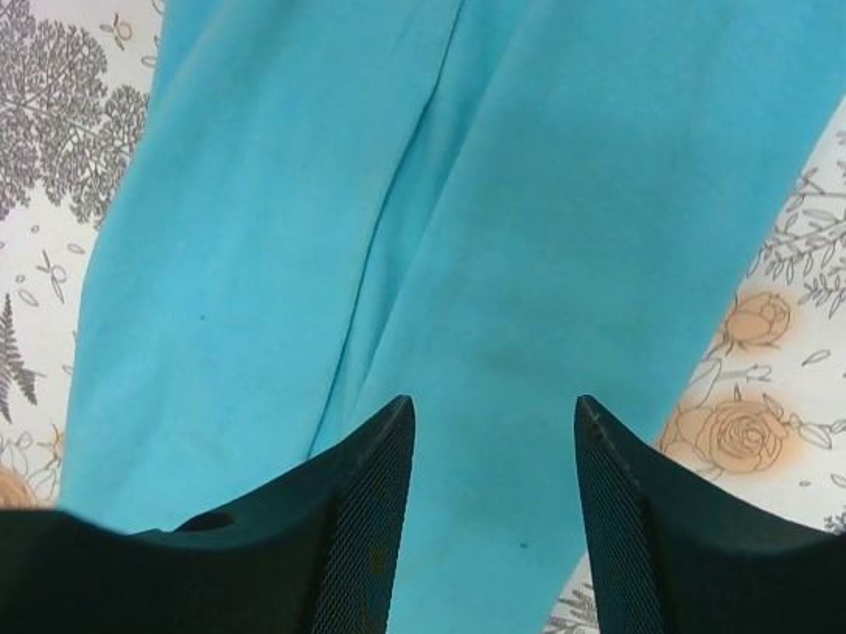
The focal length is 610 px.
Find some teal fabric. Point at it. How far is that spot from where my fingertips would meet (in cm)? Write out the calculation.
Where the fingertips would meet: at (492, 410), depth ≈ 14.9 cm
Teal fabric: at (478, 184), depth ≈ 19.4 cm
Ahead = object depth − fingertip depth = 19.4 − 14.9 = 4.5 cm
Right of the fingertips ≈ -0.5 cm
Down from the fingertips ≈ -6.6 cm
Distance = √(ahead² + right² + down²) = √(4.5² + (-0.5)² + (-6.6)²) = 8.0 cm
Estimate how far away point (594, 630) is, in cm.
23.3
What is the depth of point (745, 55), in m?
0.173
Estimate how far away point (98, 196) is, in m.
0.232
